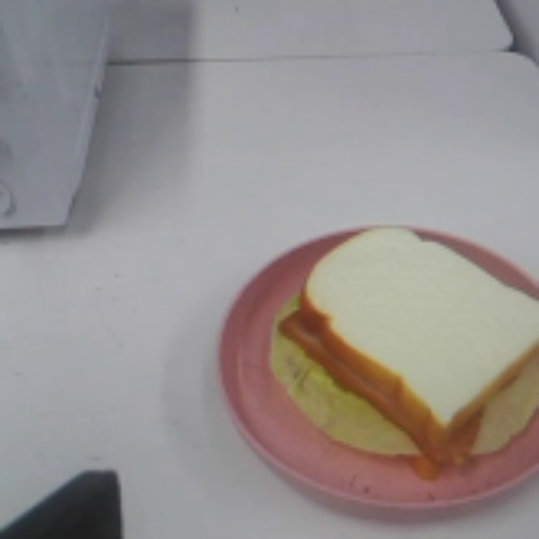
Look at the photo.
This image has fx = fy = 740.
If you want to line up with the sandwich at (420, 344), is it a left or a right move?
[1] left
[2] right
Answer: [2] right
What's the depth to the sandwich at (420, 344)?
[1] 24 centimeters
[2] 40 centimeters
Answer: [2] 40 centimeters
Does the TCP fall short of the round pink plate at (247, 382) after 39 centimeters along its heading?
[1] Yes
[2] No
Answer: [2] No
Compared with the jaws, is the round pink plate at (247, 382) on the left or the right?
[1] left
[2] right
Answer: [1] left
